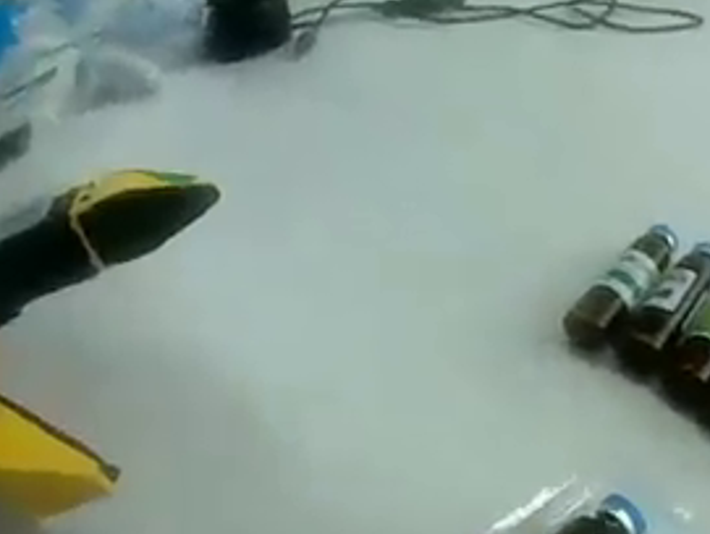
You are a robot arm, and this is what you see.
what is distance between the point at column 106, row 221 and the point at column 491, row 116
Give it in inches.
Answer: 9.4 in
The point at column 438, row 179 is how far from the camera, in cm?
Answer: 28.4 cm
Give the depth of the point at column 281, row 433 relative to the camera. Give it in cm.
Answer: 18.7 cm
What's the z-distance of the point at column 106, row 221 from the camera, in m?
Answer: 0.184 m
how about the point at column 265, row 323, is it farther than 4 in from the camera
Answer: yes
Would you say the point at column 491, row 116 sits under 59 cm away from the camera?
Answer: yes
